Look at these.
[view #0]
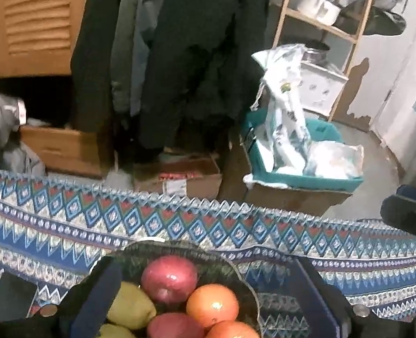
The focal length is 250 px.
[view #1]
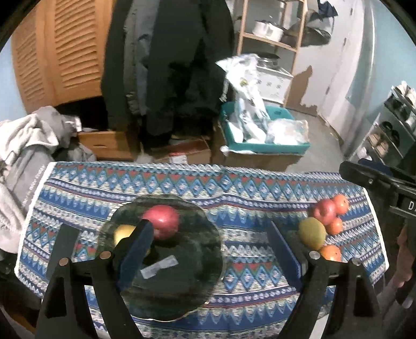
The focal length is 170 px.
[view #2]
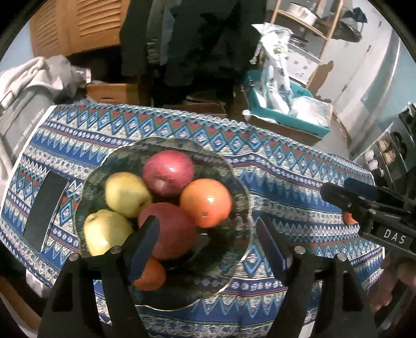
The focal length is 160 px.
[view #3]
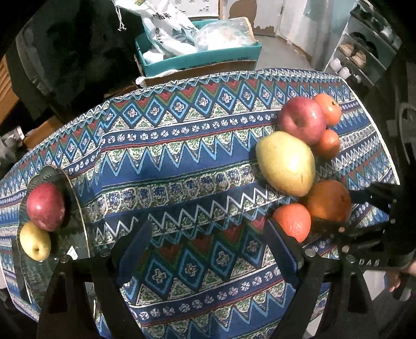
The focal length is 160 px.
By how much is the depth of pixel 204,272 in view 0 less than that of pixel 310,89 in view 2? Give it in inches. 38.2 inches
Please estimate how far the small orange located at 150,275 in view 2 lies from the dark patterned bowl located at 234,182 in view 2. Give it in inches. 6.4 inches
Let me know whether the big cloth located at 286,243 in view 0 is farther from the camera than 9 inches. yes
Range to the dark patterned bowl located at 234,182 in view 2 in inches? 8.7 inches
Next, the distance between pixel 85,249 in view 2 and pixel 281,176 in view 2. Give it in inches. 13.9 inches
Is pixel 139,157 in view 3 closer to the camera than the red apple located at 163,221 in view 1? yes
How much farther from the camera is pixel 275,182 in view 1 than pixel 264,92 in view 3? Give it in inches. 6.8 inches
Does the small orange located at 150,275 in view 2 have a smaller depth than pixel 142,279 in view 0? yes
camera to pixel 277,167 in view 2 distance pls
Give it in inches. 11.8 inches
